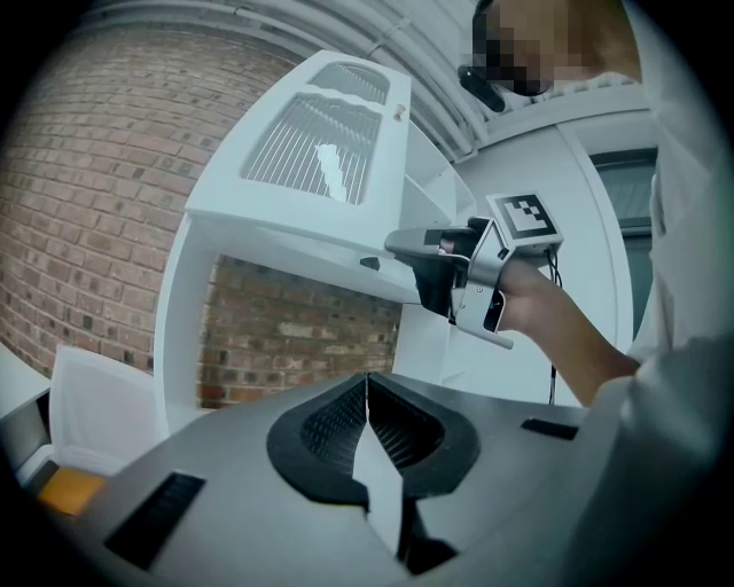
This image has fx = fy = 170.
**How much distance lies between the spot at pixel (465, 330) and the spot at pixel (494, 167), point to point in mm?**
1650

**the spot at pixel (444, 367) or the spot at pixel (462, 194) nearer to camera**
spot at pixel (444, 367)

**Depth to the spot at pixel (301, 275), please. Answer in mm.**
533

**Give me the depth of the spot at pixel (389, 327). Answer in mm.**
823

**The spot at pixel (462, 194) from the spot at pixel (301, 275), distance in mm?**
905

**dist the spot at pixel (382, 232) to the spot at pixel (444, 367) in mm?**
534

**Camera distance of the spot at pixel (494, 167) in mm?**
1031

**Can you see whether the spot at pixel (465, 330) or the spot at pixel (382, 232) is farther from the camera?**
spot at pixel (382, 232)

